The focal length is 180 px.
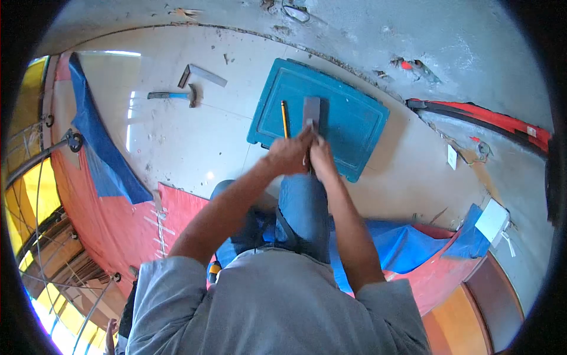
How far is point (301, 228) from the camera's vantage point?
52.5 cm

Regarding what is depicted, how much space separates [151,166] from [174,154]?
0.172 meters

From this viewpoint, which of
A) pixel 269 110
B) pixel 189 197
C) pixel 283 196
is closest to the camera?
pixel 269 110

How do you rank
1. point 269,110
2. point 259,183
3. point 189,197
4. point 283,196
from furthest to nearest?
point 189,197, point 283,196, point 269,110, point 259,183

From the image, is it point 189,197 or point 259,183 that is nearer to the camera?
point 259,183

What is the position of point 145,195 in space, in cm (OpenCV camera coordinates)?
(-77.0, 8.9, 80.9)

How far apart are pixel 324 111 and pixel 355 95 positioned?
11.8 cm

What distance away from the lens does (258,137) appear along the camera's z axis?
1.890 ft

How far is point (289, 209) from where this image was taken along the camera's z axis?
1.858 ft

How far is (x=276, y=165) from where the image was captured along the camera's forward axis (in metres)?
0.427

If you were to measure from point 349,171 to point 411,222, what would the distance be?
20.62 inches

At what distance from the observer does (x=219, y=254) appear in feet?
1.721

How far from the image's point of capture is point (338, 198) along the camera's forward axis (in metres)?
0.414

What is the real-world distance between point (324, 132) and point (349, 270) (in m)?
0.396

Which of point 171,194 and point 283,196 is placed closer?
point 283,196

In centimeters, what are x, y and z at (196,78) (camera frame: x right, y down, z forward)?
(-33.8, -39.9, 57.5)

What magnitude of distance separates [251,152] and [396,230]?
0.785m

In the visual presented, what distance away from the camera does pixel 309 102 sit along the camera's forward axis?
50.7cm

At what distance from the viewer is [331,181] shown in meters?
0.428

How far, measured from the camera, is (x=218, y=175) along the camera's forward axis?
28.93 inches

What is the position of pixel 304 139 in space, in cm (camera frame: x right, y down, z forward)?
(5.7, -10.6, 46.7)

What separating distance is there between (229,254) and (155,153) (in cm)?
60.7
